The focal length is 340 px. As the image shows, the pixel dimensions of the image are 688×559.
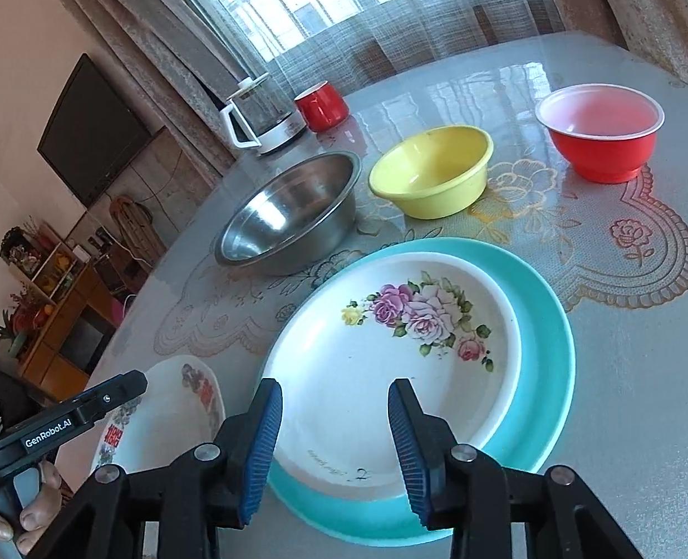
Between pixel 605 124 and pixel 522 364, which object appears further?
pixel 605 124

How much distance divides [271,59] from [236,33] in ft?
0.567

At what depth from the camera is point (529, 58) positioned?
457 millimetres

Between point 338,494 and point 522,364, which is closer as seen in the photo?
point 338,494

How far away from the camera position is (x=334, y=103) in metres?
0.601

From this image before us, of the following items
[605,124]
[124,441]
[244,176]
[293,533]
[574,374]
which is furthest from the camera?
[244,176]

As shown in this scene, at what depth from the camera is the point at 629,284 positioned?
15.2cm

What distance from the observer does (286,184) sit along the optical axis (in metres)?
0.397

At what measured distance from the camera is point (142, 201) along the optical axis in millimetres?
1695

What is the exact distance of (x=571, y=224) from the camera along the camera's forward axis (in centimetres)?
20.3

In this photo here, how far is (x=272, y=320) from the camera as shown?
299 millimetres

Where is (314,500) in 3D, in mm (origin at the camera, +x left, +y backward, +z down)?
(15, -154, 117)

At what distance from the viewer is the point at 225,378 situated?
0.909 ft

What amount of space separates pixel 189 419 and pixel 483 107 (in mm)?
491

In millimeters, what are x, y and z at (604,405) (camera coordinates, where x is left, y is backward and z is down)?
(-127, -122, 59)

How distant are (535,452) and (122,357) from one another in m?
0.531

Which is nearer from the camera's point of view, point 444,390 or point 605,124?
point 444,390

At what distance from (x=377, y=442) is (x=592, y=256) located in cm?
17.5

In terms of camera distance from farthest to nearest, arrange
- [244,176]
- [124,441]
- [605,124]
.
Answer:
[244,176] → [124,441] → [605,124]

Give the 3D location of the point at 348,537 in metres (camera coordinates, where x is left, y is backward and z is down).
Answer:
(-0.003, -0.129, 0.122)

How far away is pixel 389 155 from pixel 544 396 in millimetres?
259

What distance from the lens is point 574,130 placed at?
23.6 cm

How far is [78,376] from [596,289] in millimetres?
3015
